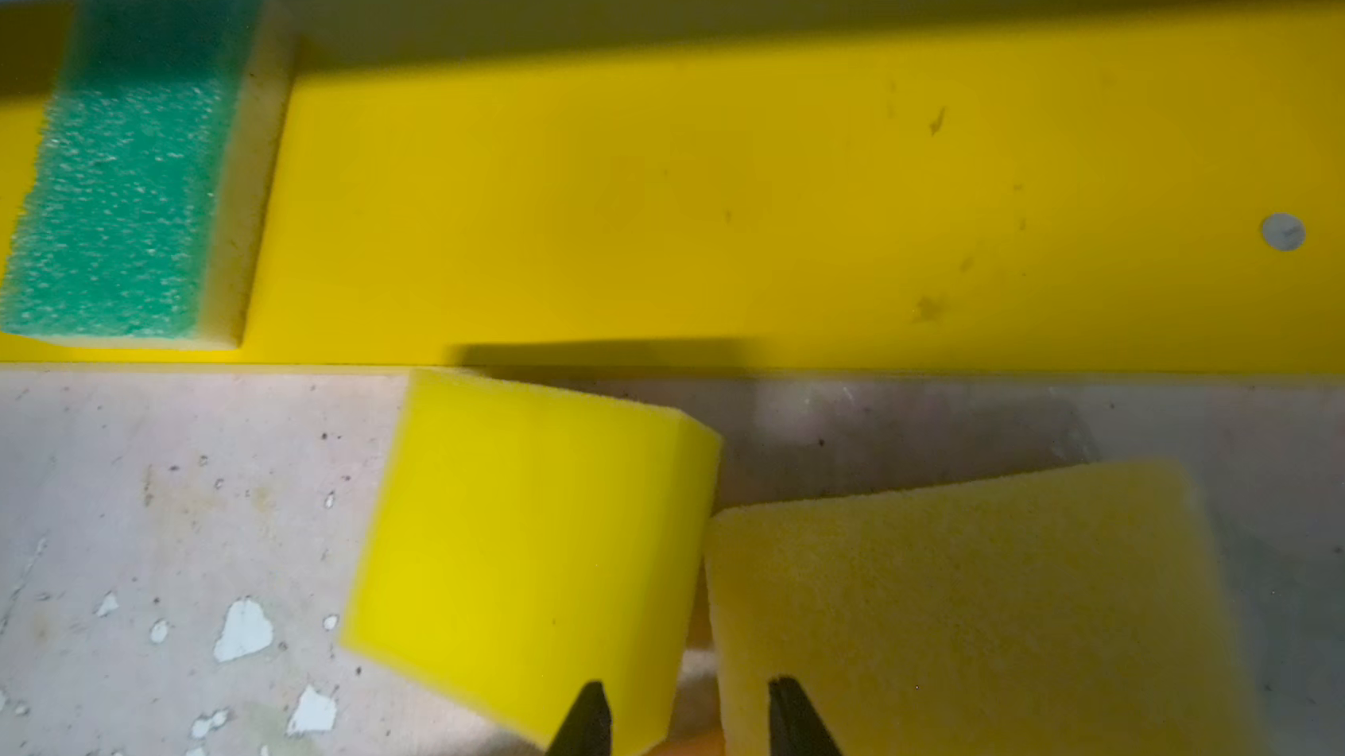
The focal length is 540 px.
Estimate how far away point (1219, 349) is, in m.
0.14
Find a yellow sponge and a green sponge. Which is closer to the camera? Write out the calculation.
Yellow sponge: at (996, 626), depth ≈ 12.1 cm
Green sponge: at (137, 234), depth ≈ 16.6 cm
Compare the depths: 12.1 < 16.6
Closer to the camera: yellow sponge
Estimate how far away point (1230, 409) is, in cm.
14.7
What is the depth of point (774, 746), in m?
0.09
